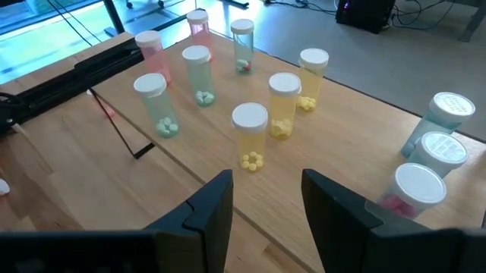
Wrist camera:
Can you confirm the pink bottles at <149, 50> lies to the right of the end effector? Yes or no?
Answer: no
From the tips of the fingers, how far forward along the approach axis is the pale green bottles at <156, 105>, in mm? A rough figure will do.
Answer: Only counting the approach direction, the pale green bottles at <156, 105> is forward of the fingertip plane by 119 mm.
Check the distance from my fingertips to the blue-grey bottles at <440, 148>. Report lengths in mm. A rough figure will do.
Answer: The distance separating the blue-grey bottles at <440, 148> from the fingertips is 119 mm.
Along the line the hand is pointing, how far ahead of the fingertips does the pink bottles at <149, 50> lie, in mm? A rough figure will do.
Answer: Only counting the approach direction, the pink bottles at <149, 50> is forward of the fingertip plane by 189 mm.
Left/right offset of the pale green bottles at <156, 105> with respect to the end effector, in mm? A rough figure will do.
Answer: Laterally, the pale green bottles at <156, 105> lies away from the gripper tips by 92 mm to the left.
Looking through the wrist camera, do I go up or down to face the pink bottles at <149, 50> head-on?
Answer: To point straight at the pink bottles at <149, 50>, the robot's hand shifts in its camera picture up.
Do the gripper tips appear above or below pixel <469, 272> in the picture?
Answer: In the picture, the gripper tips are above pixel <469, 272>.
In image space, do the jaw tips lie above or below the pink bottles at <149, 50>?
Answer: In the photo, the jaw tips are below the pink bottles at <149, 50>.
